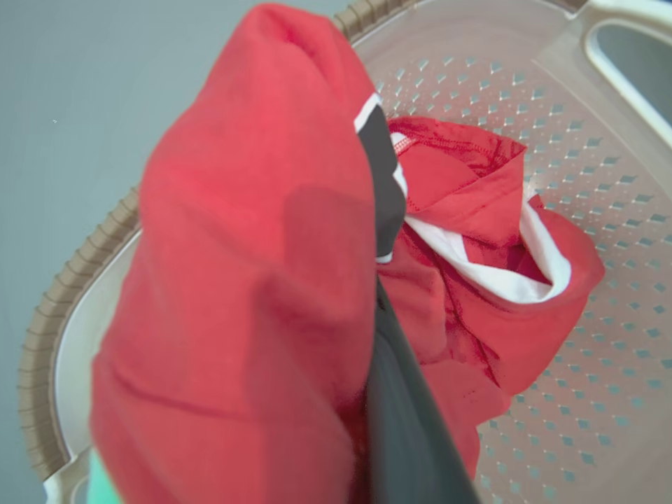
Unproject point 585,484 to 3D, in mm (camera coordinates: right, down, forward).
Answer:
(127, 118, 172)

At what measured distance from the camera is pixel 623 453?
0.556ft

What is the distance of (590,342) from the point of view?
23.2 cm

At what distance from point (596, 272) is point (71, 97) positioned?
45.5 centimetres

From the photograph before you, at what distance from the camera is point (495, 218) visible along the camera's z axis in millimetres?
205

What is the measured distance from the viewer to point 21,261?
0.307 meters

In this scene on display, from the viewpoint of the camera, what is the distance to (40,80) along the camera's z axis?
1.005ft

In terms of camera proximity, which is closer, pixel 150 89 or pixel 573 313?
pixel 573 313

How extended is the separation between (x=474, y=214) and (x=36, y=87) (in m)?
0.409

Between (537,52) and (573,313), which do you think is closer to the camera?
(537,52)

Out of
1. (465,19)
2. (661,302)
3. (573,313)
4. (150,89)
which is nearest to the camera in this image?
(465,19)

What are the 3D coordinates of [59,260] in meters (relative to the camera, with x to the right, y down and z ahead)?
(-0.256, 0.008, 0.305)

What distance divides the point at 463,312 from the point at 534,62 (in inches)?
5.72

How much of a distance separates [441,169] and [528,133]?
54 mm

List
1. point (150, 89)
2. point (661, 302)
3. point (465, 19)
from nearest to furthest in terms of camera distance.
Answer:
point (465, 19)
point (661, 302)
point (150, 89)

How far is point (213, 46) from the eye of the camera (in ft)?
0.974

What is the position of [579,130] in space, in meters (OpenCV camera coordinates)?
(0.130, -0.065, 0.180)

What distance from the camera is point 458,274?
215 mm

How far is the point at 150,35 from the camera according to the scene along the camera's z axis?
0.986ft

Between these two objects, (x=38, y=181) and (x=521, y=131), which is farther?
(x=38, y=181)

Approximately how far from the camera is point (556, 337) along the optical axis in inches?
9.29

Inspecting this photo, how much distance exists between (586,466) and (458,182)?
0.172 m

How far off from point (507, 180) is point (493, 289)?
0.234 ft
